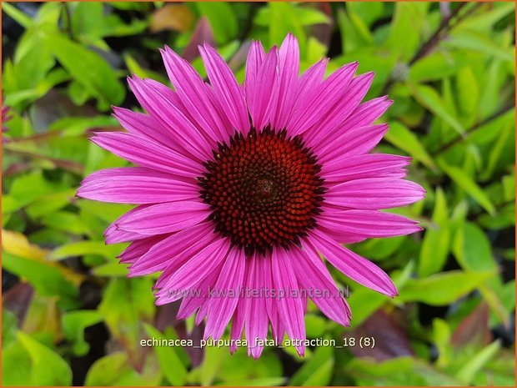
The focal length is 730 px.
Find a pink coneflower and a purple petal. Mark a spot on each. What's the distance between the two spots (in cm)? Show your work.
Pink coneflower: pixel (253, 189), depth ≈ 22.8 cm
Purple petal: pixel (366, 223), depth ≈ 21.0 cm
Offset in the image plane ≈ 3.4 cm
Depth offset = 22.8 − 21.0 = 1.8 cm
Distance = √(offset in the image plane² + depth offset²) = √(3.4² + 1.8²) = 3.8 cm
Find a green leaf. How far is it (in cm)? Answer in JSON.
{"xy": [443, 287], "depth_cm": 30.5}
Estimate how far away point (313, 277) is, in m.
0.218
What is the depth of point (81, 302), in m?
0.318
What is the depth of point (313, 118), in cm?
21.8
